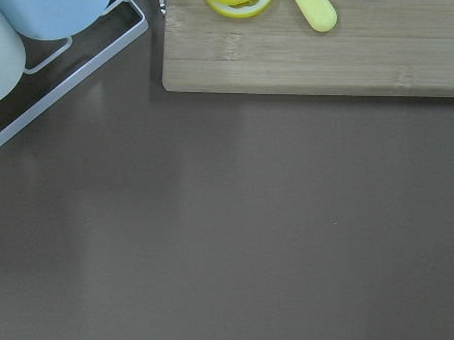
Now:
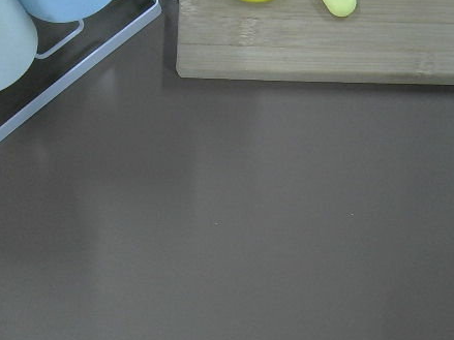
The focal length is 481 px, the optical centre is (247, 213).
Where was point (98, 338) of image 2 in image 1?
out of view
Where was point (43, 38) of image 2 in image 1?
[32, 55]
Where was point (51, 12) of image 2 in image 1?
[38, 31]
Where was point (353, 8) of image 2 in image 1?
[333, 24]
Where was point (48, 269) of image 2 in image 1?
[37, 279]
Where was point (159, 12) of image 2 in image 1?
[146, 28]
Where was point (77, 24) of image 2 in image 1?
[65, 41]
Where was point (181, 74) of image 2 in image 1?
[167, 88]
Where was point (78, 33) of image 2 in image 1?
[65, 49]
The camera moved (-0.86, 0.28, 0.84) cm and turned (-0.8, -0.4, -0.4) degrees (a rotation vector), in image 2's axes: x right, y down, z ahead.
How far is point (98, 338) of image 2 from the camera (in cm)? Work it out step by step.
In image 1: out of view, so can't triangulate
Depth ≈ 36.2 cm
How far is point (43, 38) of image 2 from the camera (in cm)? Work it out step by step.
In image 1: (32, 55)
Lens distortion: small
Corrected for the turn = (32, 55) rotated by (0.8, 0.4, 0.4) degrees = (36, 47)
Parallax in y = 47 − 38 = 9 px, too small to triangulate
Depth ≈ 37.7 cm
